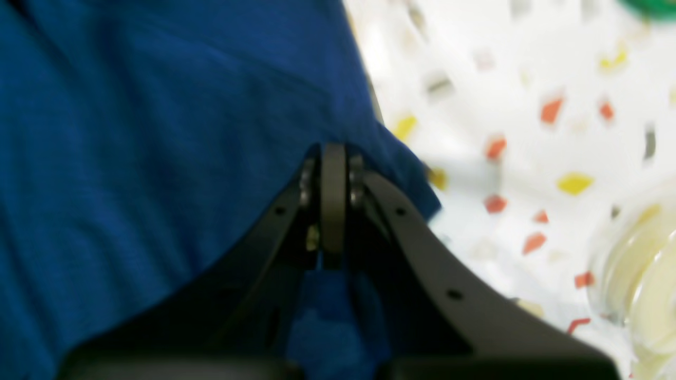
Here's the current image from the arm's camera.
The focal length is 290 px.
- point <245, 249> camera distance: 69 millimetres
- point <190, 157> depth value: 127 millimetres
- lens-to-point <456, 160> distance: 122 millimetres
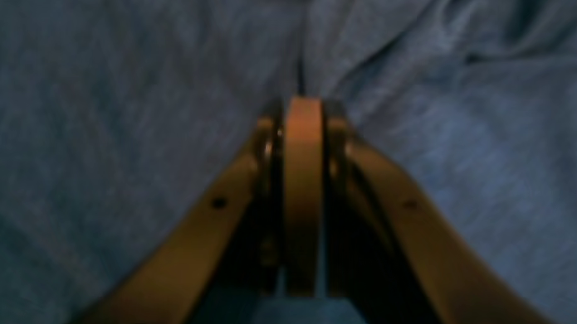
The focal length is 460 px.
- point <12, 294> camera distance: 203 millimetres
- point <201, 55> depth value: 191 millimetres
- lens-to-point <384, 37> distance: 185 millimetres
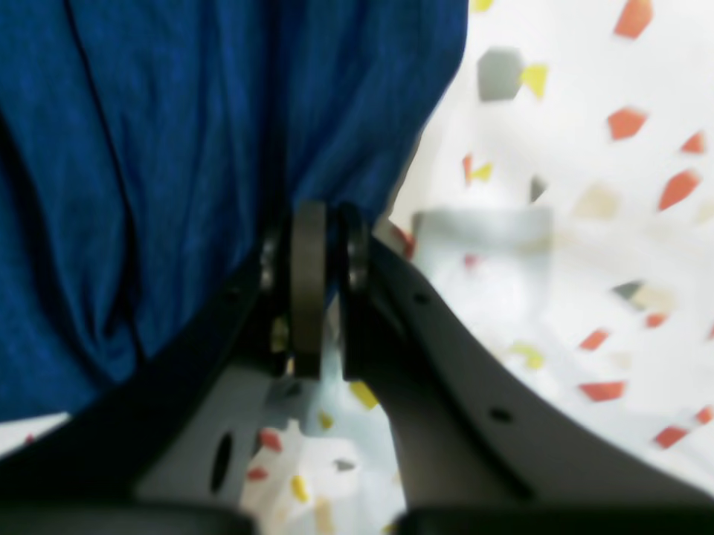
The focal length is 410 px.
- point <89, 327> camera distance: 143 millimetres
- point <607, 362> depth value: 138 millimetres
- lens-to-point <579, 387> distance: 141 millimetres
